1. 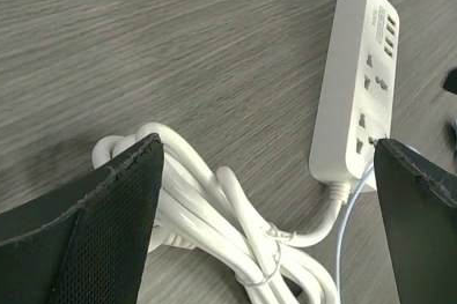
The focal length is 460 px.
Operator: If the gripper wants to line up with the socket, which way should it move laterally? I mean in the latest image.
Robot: right
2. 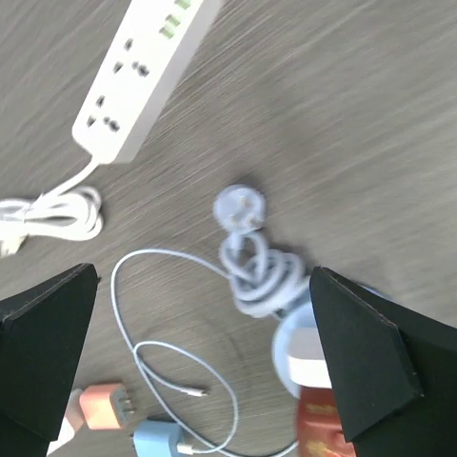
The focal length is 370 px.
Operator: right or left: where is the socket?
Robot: left
